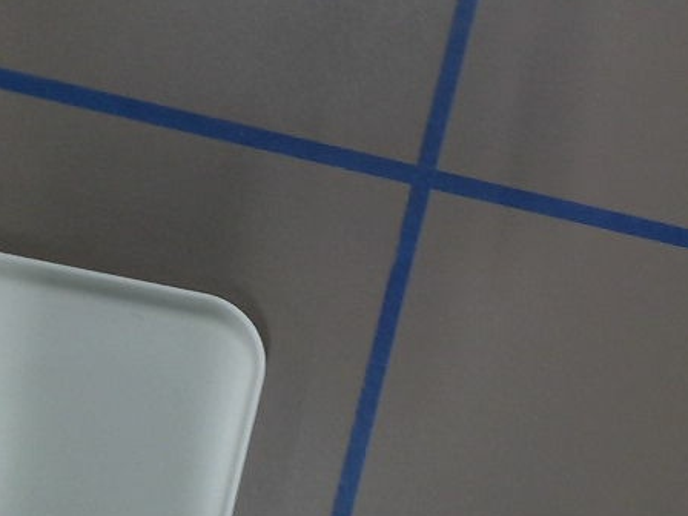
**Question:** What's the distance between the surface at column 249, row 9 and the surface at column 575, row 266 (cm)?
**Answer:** About 20.7 centimeters.

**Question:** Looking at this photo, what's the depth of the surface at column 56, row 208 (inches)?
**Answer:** About 13.6 inches.

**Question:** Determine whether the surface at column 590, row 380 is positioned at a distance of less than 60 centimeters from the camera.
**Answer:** Yes.

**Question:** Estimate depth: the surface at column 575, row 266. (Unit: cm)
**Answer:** About 36.1 centimeters.

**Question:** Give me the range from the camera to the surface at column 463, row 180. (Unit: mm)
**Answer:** About 359 millimeters.

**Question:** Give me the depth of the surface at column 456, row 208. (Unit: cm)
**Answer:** About 35.8 centimeters.

